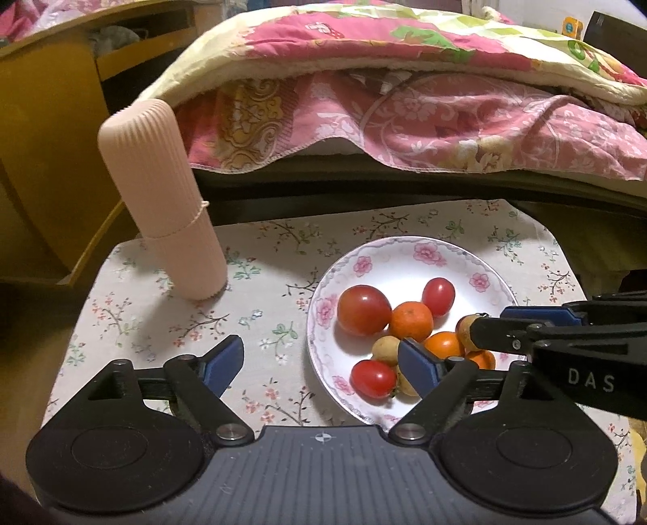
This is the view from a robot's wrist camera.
Question: If you stretched a string from the large orange-red tomato at (362, 307) straight to the tall ribbed peach cylinder at (140, 141), how long would it be? [inches] A rough figure will do.
Answer: ~8 in

Question: If you stretched a string from the pink quilt at (412, 121) straight to the floral-rimmed white plate at (396, 265), how long would it be? [inches] A rough figure will do.
Answer: ~5 in

Question: Is the tall ribbed peach cylinder or is the floral-rimmed white plate the farther one from the camera?
Answer: the floral-rimmed white plate

